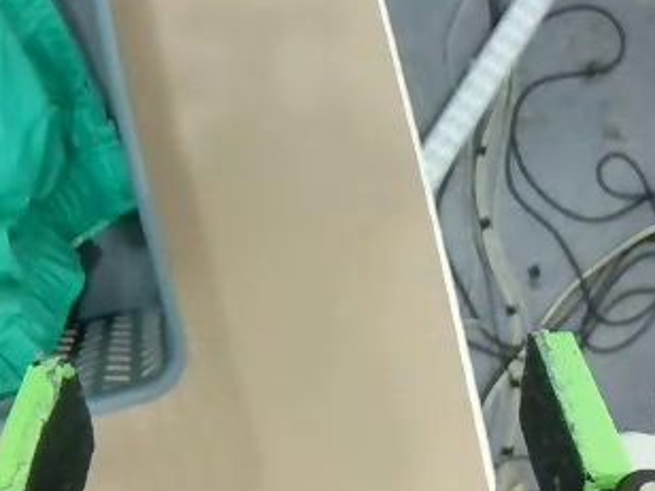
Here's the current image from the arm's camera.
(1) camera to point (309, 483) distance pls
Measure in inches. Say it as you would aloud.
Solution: Eighteen inches
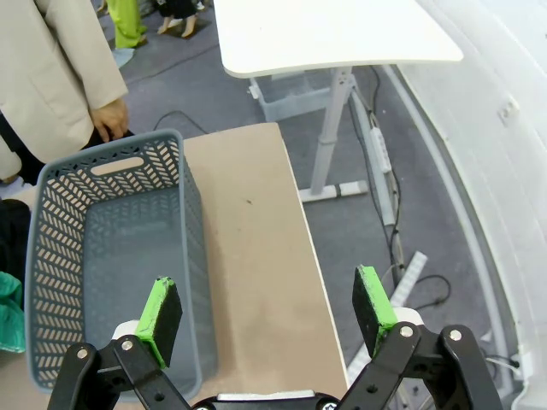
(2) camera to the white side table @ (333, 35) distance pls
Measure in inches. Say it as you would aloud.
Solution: Twenty-five inches
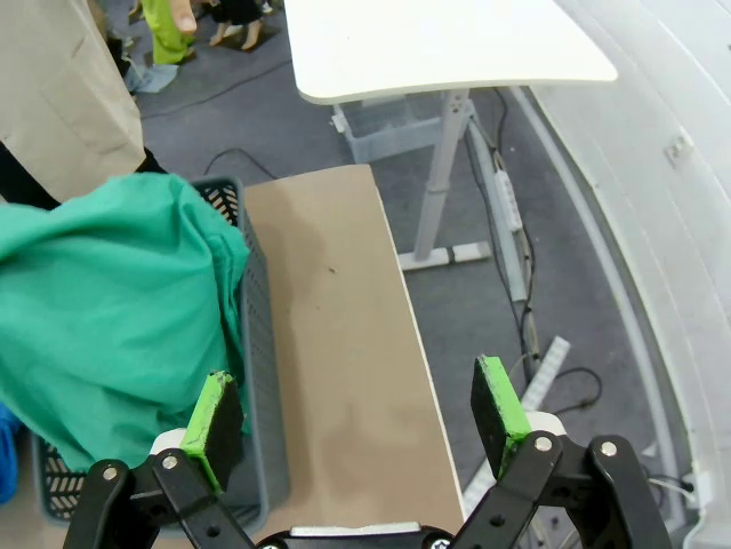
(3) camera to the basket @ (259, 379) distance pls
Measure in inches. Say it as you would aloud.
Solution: Twelve inches
